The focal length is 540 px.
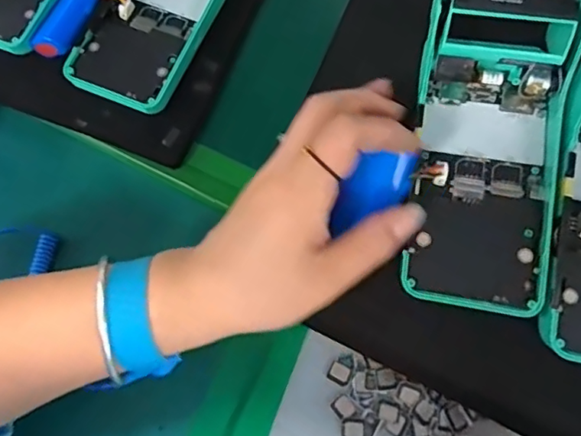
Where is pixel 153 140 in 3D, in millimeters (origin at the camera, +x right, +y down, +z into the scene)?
(-95, -55, 361)

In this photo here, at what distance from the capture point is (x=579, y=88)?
0.28 meters

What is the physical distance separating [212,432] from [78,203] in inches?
6.56

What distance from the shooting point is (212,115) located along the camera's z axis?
0.38m

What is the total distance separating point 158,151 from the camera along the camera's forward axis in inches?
14.25

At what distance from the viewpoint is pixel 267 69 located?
0.41 metres

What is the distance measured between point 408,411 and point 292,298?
0.13m

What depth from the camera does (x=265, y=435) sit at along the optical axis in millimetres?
342

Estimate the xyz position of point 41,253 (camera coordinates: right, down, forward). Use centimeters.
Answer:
(-16.3, 2.1, 35.2)

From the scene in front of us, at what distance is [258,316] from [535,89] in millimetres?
188

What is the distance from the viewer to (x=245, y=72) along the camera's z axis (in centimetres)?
39.9

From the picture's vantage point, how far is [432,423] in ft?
1.14

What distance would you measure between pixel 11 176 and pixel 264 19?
0.722ft

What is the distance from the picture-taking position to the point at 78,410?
33.5 cm

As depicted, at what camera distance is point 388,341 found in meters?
0.34

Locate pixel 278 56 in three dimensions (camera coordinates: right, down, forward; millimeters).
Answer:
(-10, -132, 420)

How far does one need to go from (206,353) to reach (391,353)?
114mm
